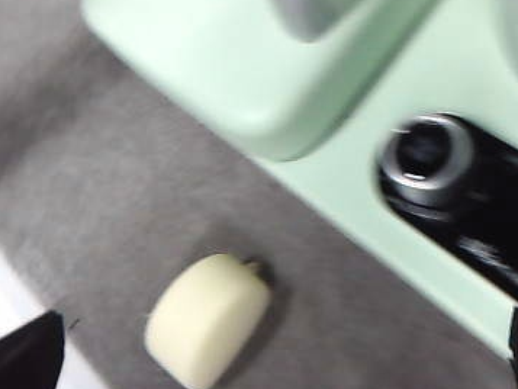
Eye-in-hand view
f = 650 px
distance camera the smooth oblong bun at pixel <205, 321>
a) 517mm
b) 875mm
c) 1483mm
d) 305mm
d) 305mm
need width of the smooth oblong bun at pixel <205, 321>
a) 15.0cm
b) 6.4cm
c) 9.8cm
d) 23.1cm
b) 6.4cm
